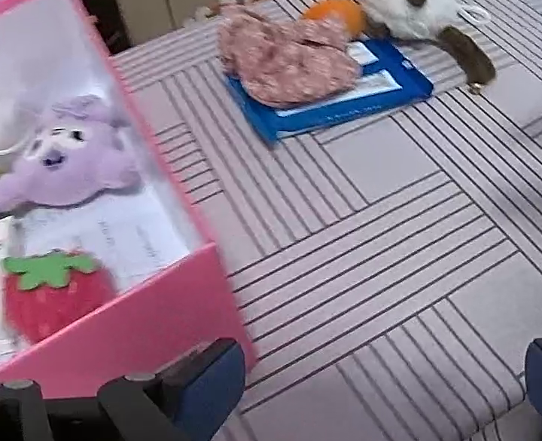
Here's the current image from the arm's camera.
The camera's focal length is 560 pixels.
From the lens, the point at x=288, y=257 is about 0.324 metres away.
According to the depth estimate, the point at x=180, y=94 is 0.426 metres from the camera.
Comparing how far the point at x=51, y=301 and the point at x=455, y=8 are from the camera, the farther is the point at x=455, y=8.
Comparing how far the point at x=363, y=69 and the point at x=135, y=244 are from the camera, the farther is the point at x=363, y=69.
